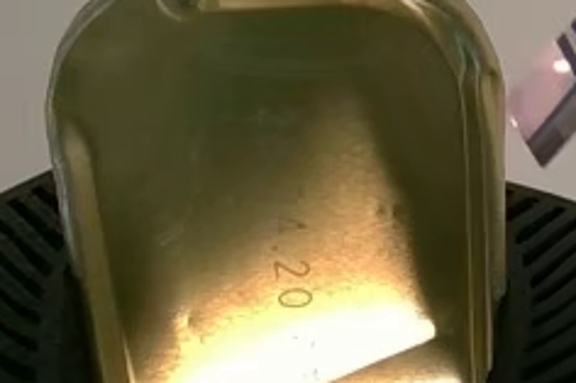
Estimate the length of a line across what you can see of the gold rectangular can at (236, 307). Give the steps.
Physical size ≈ 4.6 cm
Endpoints: (88, 320), (504, 284)
Size in pixels = √((504 - 88)² + (320 - 284)²) = 418 px
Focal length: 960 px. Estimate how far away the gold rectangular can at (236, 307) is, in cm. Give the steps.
Depth = focal length × physical size / size in pixels = 960 × 4.6 / 418 = 10.6 cm
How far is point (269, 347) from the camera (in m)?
0.108
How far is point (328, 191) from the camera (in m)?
0.103
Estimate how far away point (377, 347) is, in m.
0.108
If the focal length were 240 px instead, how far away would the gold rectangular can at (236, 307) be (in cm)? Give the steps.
Depth = focal length × physical size / size in pixels = 240 × 4.6 / 418 = 2.6 cm
